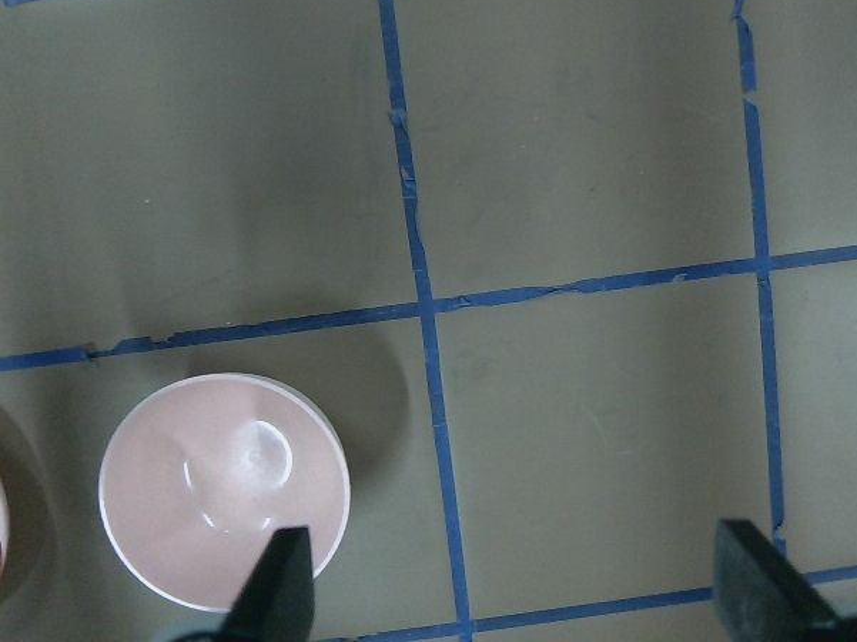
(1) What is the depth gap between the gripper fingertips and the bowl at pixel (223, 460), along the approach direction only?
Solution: 29.5 cm
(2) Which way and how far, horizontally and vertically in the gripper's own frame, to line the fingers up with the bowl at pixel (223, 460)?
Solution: left: 17.8 cm; down: 8.1 cm
